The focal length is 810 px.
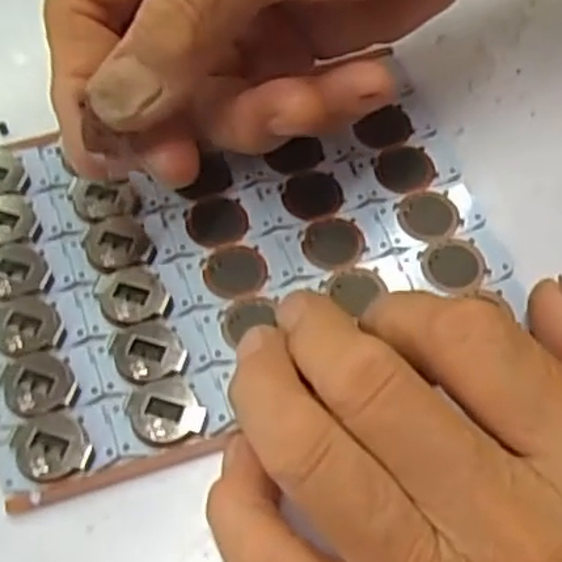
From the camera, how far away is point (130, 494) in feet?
0.668

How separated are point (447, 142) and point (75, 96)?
0.117m

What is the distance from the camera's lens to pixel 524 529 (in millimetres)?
150

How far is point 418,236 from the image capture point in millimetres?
241

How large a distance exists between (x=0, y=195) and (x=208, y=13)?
0.300 feet

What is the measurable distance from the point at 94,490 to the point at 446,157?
14.5cm

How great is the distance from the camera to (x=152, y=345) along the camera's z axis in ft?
0.719

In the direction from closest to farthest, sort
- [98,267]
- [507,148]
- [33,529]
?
[33,529]
[98,267]
[507,148]

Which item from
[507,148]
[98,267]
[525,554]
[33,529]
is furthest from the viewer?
[507,148]

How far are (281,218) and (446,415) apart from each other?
96 mm

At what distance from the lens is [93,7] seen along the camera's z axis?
21.2cm

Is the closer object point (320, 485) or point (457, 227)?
point (320, 485)

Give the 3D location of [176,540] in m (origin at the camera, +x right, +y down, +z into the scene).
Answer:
(-0.026, 0.064, 0.198)

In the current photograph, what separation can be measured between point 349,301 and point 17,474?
0.327 ft

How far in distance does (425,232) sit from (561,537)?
0.112 meters

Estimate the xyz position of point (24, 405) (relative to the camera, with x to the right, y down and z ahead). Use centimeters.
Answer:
(-6.7, 3.2, 20.8)

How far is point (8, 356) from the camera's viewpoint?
0.711 ft

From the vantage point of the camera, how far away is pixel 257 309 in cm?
22.8

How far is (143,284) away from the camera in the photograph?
0.747 feet

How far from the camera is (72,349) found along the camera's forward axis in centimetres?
22.1

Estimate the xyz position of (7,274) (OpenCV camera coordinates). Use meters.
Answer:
(-0.078, -0.002, 0.228)

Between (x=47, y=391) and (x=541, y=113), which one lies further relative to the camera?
(x=541, y=113)
